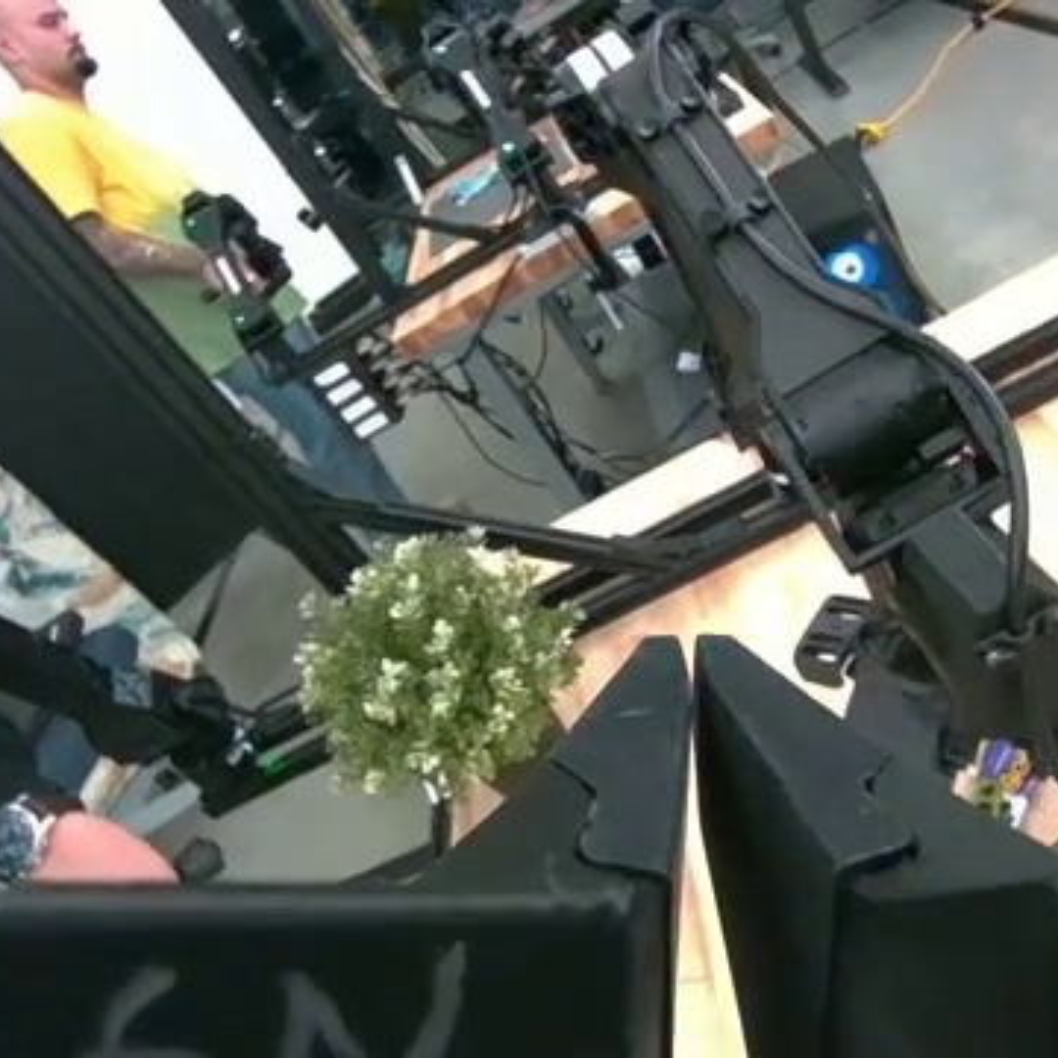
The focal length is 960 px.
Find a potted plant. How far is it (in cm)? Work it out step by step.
Pixel: (439, 659)
Opposite edges: (301, 657), (574, 673)
Size in pixels = sqrt((574 - 301)^2 + (673 - 657)^2) = 273 px
Actual size ≈ 17.8 cm
Depth = focal length * actual size / size in pixels = 960 * 17.8 / 273 = 62.6 cm
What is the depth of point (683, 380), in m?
2.69
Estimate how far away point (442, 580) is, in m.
0.60
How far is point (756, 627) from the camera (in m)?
0.72
